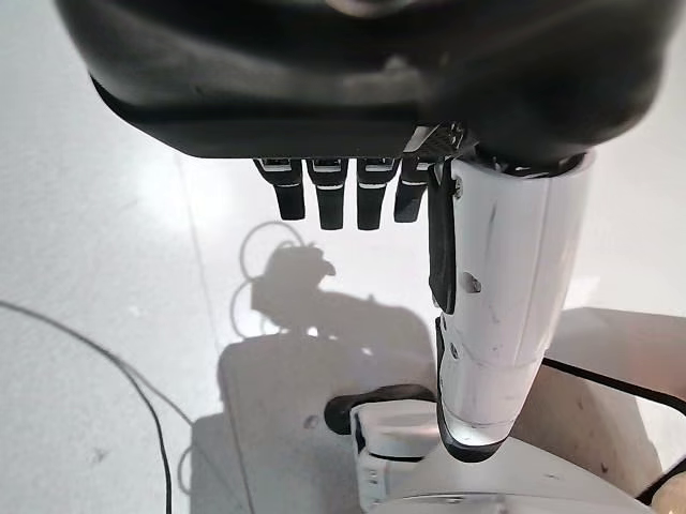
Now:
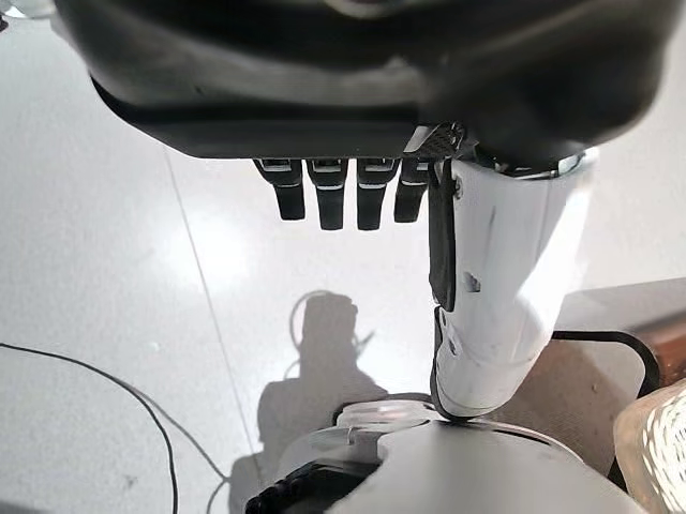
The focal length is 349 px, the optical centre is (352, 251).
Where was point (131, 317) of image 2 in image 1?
[110, 275]
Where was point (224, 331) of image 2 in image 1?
[216, 304]
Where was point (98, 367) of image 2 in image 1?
[68, 326]
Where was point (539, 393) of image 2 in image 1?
[530, 403]
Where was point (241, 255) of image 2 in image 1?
[243, 221]
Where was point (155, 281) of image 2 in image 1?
[141, 237]
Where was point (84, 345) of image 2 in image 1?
[52, 300]
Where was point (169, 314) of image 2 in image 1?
[155, 277]
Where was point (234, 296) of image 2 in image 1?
[230, 266]
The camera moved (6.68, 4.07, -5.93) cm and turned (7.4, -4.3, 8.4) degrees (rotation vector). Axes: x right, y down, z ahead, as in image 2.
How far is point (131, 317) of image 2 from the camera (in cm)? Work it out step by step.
In image 1: (110, 275)
Lens distortion: small
With the camera's turn undone = (110, 275) rotated by (-7.4, 4.3, -8.4) degrees = (151, 351)
Shift in y = 351 - 317 = 34 px
Pixels from centre = 351 - 251 = 100 px
Depth = (focal length * move down - pixels from centre * move ahead) / shift = (349 * 4.07 - 100 * (-5.93)) / 34 = (1420.43 - (-593)) / 34 = 2013.43 / 34 = 59.2 cm
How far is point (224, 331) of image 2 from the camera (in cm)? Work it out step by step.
In image 1: (216, 304)
Lens distortion: small
With the camera's turn undone = (216, 304) rotated by (-7.4, 4.3, -8.4) degrees = (254, 367)
Shift in y = 367 - 331 = 36 px
Pixels from centre = 367 - 251 = 116 px
Depth = (focal length * move down - pixels from centre * move ahead) / shift = (349 * 4.07 - 116 * (-5.93)) / 36 = (1420.43 - (-687.88)) / 36 = 2108.31 / 36 = 58.6 cm
